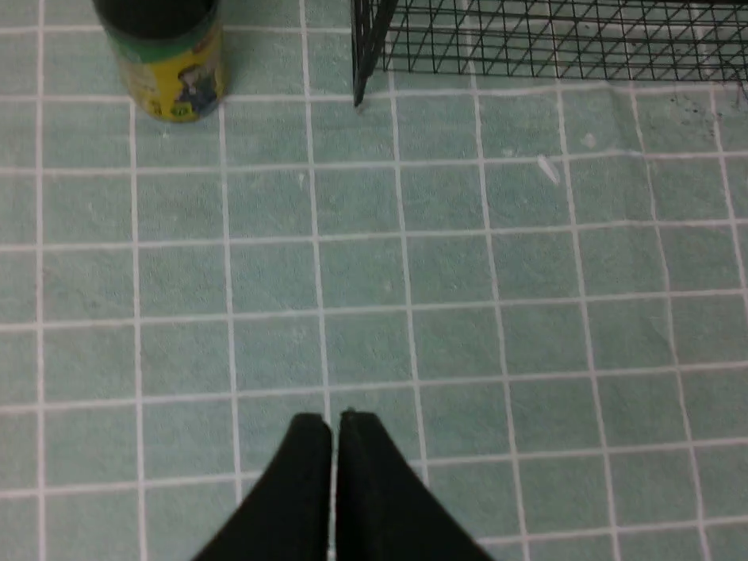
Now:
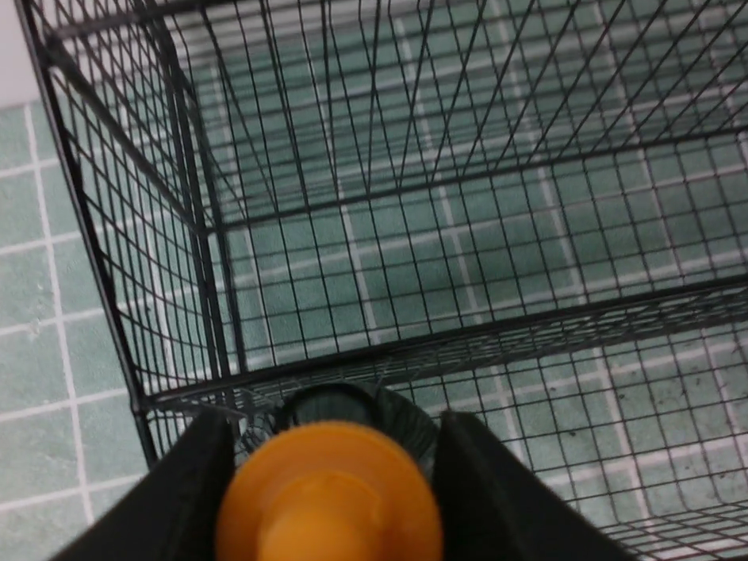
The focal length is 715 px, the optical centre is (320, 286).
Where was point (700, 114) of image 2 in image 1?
out of view
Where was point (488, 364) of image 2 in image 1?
[534, 0]
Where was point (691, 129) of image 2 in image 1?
out of view
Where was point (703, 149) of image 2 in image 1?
out of view
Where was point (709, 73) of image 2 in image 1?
out of view
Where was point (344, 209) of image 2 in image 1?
out of view
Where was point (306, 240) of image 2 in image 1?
out of view
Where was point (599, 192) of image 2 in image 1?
out of view
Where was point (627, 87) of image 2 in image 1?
out of view
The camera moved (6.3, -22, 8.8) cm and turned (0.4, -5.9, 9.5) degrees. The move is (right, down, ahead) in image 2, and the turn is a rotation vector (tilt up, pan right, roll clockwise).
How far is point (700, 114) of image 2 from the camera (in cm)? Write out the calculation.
In image 1: out of view, so can't triangulate
Estimated depth: about 34.5 cm
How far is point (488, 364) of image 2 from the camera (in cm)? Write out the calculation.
In image 1: (534, 0)
Lens distortion: small
Without the rotation = (534, 0) rotated by (-0.4, 5.9, -9.5) degrees = (564, -42)
Shift in y = -42 - 364 = -406 px
Pixels from centre = -42 - 286 = -328 px
Depth = (focal length * move down - pixels from centre * move ahead) / shift = (715 * (-22) - (-328) * 8.8) / (-406) = (-15730 - (-2886.4)) / (-406) = -12843.6 / (-406) = 31.6 cm
